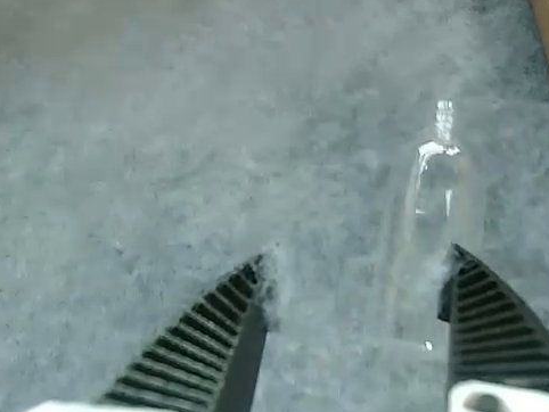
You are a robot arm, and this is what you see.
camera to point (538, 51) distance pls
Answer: roughly 227 millimeters
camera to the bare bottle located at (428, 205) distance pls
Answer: roughly 228 millimeters
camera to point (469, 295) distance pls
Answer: roughly 111 millimeters
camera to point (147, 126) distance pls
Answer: roughly 305 millimeters
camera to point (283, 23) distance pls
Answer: roughly 289 millimeters
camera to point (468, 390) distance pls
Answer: roughly 79 millimeters
